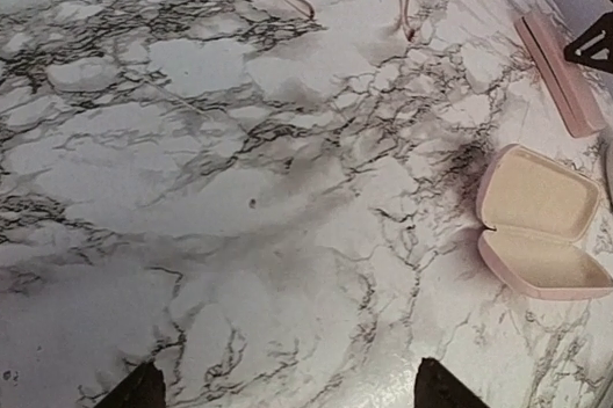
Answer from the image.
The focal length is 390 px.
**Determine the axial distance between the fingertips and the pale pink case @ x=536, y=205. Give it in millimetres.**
Something like 171 mm.

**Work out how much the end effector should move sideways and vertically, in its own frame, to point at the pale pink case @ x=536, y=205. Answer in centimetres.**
Go 19.7 cm right and 4.2 cm down.

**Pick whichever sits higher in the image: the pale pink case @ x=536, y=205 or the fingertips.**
In the image, the pale pink case @ x=536, y=205 appears higher than the fingertips.

